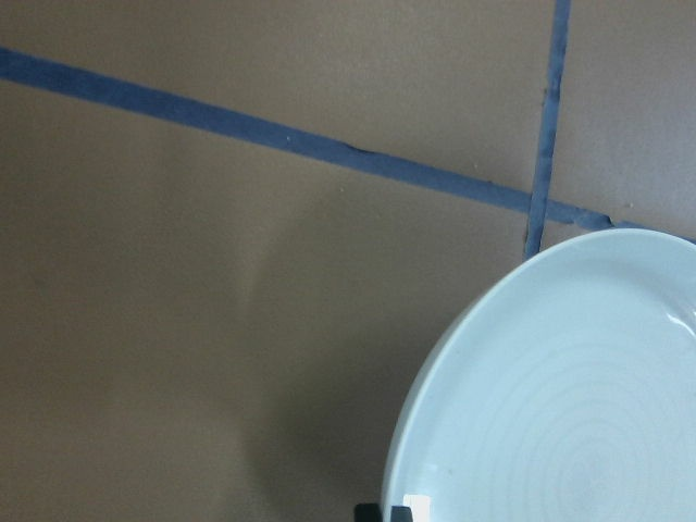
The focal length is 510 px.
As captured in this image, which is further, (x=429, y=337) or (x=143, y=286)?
(x=429, y=337)

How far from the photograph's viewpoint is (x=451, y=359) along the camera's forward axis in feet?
0.565

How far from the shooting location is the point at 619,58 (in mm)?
262

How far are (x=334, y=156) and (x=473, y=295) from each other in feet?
0.290

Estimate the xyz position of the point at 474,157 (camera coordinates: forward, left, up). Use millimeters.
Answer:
(227, -57, 48)

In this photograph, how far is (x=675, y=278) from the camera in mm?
194

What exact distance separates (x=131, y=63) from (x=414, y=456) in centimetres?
16.3

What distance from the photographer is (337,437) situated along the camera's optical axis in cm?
20.2

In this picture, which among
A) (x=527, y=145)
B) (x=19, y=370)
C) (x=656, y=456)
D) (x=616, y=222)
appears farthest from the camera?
(x=616, y=222)

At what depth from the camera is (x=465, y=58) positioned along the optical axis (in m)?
0.224

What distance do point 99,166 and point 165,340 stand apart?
0.062 m

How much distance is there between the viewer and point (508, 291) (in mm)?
175

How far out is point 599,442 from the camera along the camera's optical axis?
0.643 ft

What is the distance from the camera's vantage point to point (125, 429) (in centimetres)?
17.1

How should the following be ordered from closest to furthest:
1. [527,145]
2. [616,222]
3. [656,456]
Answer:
[656,456], [527,145], [616,222]

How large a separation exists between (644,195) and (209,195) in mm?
229

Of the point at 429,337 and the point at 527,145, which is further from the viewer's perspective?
the point at 527,145

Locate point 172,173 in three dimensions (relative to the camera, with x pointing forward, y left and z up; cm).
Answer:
(17.5, 6.1, 3.1)

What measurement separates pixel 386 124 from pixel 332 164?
0.030m

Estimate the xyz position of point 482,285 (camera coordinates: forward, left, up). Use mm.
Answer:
(230, -61, -10)

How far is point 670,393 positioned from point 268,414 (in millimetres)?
163

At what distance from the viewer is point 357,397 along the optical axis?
205 millimetres

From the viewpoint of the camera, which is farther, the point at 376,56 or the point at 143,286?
the point at 376,56
